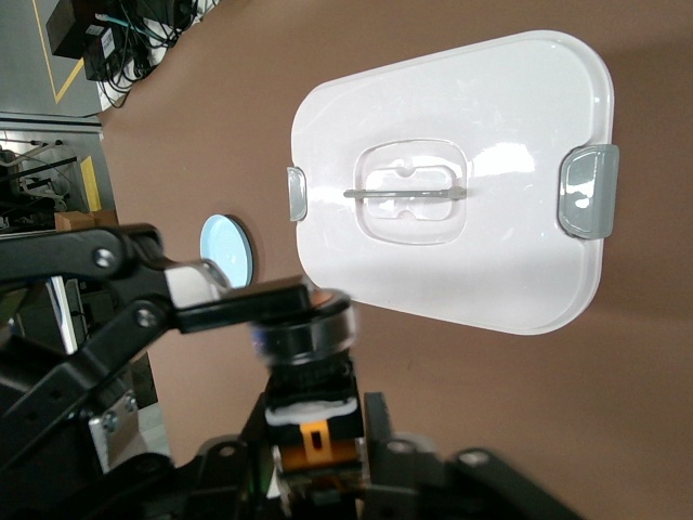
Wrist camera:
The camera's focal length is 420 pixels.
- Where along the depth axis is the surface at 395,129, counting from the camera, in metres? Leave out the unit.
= 0.395
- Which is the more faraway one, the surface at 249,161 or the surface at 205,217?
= surface at 205,217
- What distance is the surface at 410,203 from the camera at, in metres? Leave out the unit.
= 0.398
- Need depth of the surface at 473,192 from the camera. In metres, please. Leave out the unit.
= 0.354
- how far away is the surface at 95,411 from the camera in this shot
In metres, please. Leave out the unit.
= 0.110
